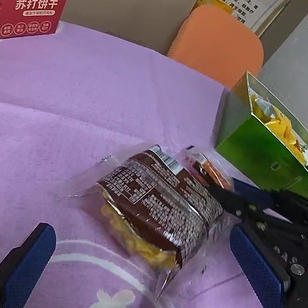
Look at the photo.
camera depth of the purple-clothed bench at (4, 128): 14 centimetres
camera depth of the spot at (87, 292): 10 centimetres
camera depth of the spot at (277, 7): 74 centimetres
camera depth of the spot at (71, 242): 12 centimetres
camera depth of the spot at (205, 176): 20 centimetres
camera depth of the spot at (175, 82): 32 centimetres
